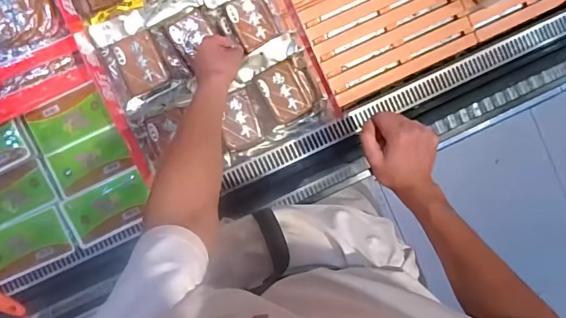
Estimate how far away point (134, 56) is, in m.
0.749
